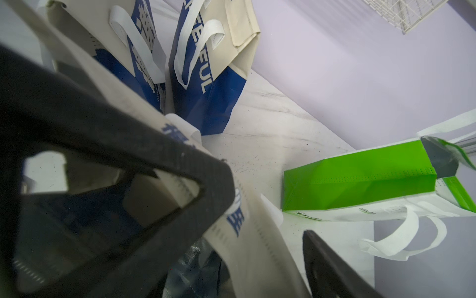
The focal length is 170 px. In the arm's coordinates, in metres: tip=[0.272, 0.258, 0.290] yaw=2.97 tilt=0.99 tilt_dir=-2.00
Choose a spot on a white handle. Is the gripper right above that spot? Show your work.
White handle: at (387, 248)
Going straight down, the gripper lands at: (183, 238)
Gap right in the image ≈ 0.259 m
Gap up in the image ≈ -0.009 m
Image right, in the arm's axes = (cos(yaw), sin(yaw)) = (cos(2.97), sin(2.97)) = (-0.985, 0.171)
Image up, in the arm's axes = (-sin(yaw), cos(yaw)) = (-0.171, -0.985)
Move = gap right * image right + gap up * image up = 0.259 * (-0.985, 0.171) + (-0.009) * (-0.171, -0.985) = (-0.254, 0.053) m
Goal = tip + move = (0.272, 0.258) + (-0.254, 0.053) = (0.018, 0.311) m
Distance to move = sqrt((-0.254)^2 + 0.053^2) = 0.259 m
Lined up (within 0.02 m)? 0.259 >= 0.02, so no
